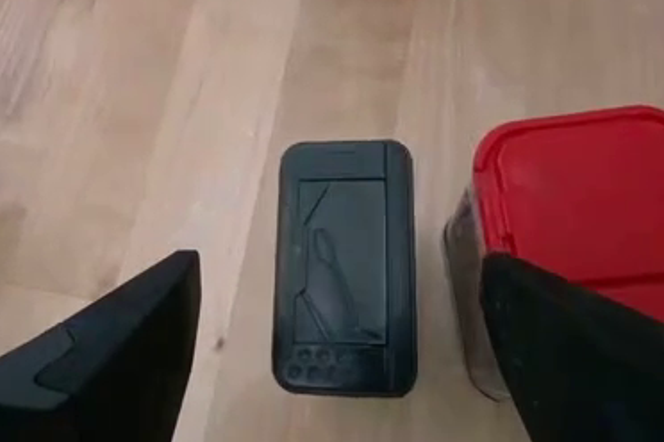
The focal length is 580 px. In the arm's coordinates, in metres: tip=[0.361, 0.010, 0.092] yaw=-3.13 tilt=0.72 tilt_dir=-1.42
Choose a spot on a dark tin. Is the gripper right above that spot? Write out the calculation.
Dark tin: at (347, 268)
Spot straight below the gripper: (343, 300)
Offset right in the image: about 0.001 m
Offset up in the image: about 0.007 m
Image right, in the arm's axes = (cos(yaw), sin(yaw)) = (cos(-3.13), sin(-3.13)) = (-1.000, -0.012)
Image up, in the arm's axes = (-sin(yaw), cos(yaw)) = (0.012, -1.000)
Move = offset right * image right + offset up * image up = 0.001 * (-1.000, -0.012) + 0.007 * (0.012, -1.000) = (-0.001, -0.007) m
Goal = tip + move = (0.361, 0.010) + (-0.001, -0.007) = (0.360, 0.003) m
Length of the move = sqrt((-0.001)^2 + (-0.007)^2) = 0.007 m
Lined up (within 0.02 m)? 0.007 < 0.02, so yes
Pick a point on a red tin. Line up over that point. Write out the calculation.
Red tin: at (613, 223)
Spot straight below the gripper: (343, 300)
Offset right in the image: about 0.057 m
Offset up in the image: about 0.014 m
Image right, in the arm's axes = (cos(yaw), sin(yaw)) = (cos(-3.13), sin(-3.13)) = (-1.000, -0.012)
Image up, in the arm's axes = (-sin(yaw), cos(yaw)) = (0.012, -1.000)
Move = offset right * image right + offset up * image up = 0.057 * (-1.000, -0.012) + 0.014 * (0.012, -1.000) = (-0.057, -0.015) m
Goal = tip + move = (0.361, 0.010) + (-0.057, -0.015) = (0.304, -0.005) m
Length of the move = sqrt((-0.057)^2 + (-0.015)^2) = 0.059 m
Already lined up (within 0.02 m)? 0.059 >= 0.02, so no
